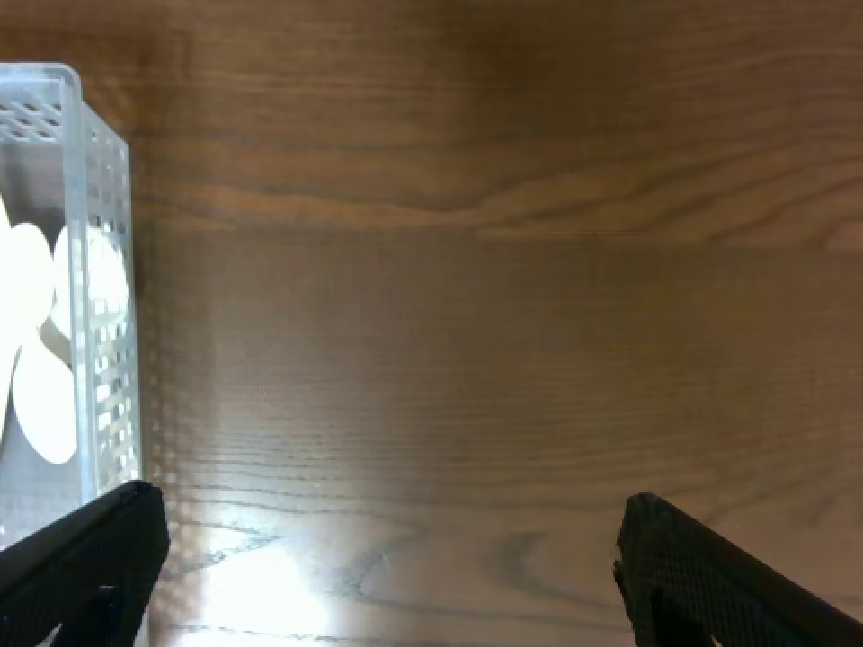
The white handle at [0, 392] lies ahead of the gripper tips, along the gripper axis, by 7.9 inches.
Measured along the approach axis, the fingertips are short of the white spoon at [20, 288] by 8.6 inches.
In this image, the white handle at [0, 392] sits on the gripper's left.
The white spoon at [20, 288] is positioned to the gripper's left.
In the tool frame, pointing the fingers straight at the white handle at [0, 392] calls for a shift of 8.5 inches to the left and 3.9 inches down.
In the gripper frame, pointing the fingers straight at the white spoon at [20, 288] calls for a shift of 7.9 inches to the left and 1.7 inches down.
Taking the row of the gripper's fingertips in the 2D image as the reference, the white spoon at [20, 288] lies above it.
